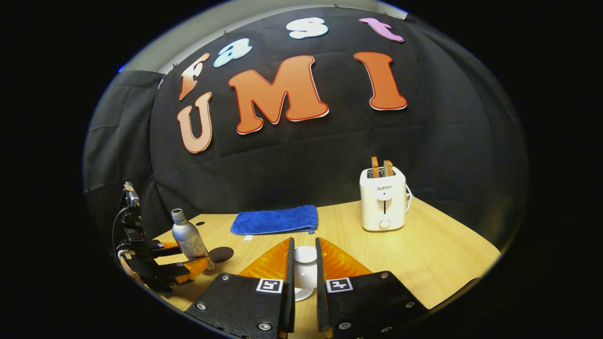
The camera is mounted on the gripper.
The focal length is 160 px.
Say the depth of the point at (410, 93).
38.1 cm

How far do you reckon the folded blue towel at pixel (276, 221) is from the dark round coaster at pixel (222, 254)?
24.6 cm

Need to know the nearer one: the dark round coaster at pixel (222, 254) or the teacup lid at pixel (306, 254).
the teacup lid

